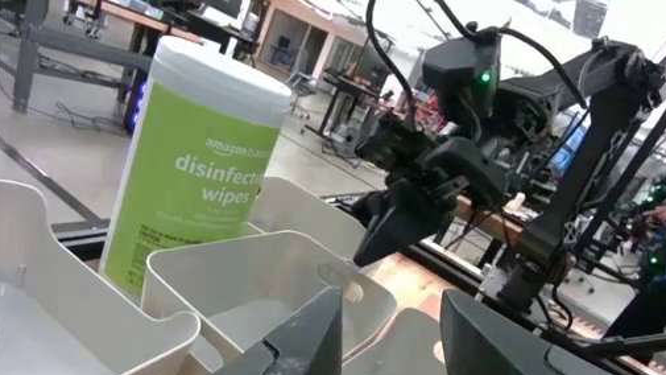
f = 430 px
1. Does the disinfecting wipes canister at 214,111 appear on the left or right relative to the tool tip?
That's left.
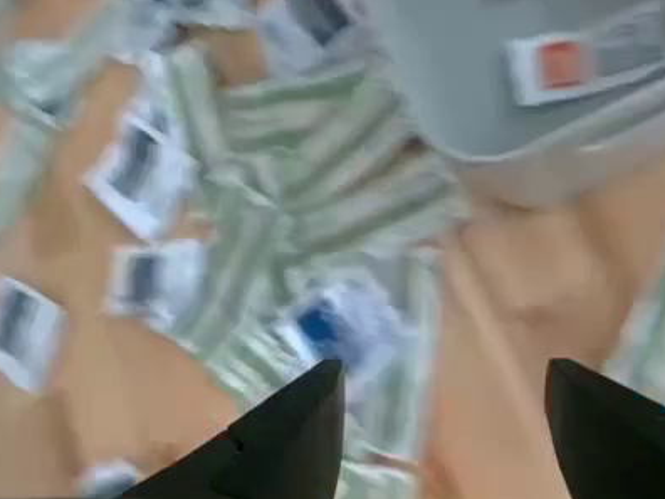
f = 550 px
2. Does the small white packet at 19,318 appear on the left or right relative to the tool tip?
That's left.
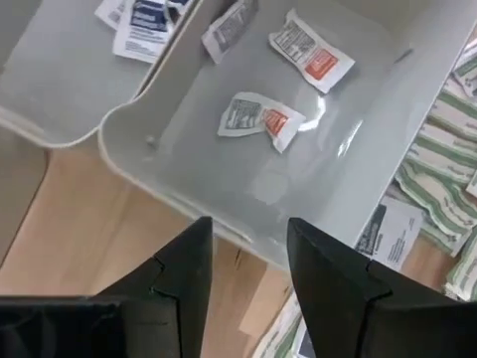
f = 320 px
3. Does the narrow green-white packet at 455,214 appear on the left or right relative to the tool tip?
That's right.
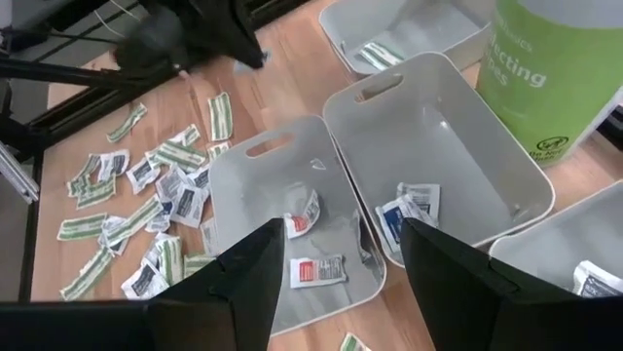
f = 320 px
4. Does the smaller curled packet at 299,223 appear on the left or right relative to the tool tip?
That's left.
